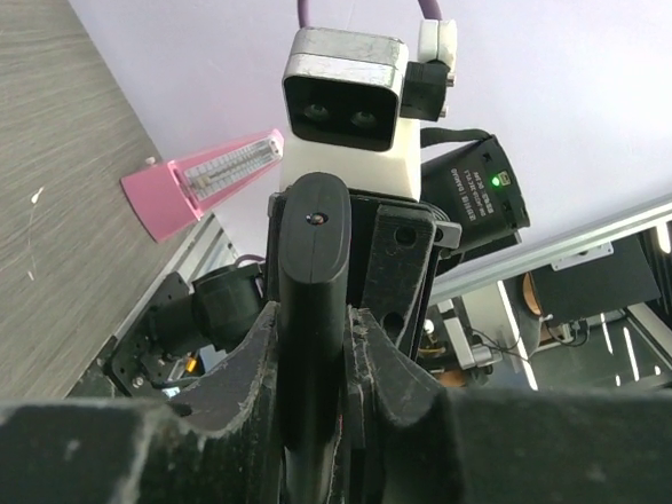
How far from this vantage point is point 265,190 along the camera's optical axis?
2.691ft

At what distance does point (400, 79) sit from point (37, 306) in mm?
395

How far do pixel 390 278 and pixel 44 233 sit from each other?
16.12 inches

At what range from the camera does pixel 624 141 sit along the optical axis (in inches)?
29.92

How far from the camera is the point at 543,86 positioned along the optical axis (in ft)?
2.389

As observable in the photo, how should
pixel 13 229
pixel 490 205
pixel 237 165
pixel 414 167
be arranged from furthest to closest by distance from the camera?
pixel 237 165, pixel 13 229, pixel 490 205, pixel 414 167

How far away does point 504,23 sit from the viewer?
69.3 cm

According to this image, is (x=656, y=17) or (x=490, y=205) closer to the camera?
(x=490, y=205)

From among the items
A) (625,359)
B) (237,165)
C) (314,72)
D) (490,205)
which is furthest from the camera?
(625,359)

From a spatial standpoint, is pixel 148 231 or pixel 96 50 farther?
pixel 96 50

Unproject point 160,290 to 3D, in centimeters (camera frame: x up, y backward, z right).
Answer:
(-4.7, -60.5, -21.6)

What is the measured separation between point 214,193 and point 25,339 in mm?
295

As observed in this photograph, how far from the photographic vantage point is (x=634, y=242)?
0.943m

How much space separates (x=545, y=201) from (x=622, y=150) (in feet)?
0.436

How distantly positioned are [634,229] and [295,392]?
2.809 ft

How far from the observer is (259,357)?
0.099 m

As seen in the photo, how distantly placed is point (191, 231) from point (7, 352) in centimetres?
38.2

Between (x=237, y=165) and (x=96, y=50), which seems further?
(x=96, y=50)

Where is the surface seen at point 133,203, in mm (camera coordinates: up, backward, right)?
(61, -619, -255)

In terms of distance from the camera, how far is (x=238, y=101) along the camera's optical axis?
0.739 metres

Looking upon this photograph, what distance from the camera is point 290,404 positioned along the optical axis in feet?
0.365

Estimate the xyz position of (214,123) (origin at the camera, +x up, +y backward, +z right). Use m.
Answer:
(0.197, -0.752, -0.185)

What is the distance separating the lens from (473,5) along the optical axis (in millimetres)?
683
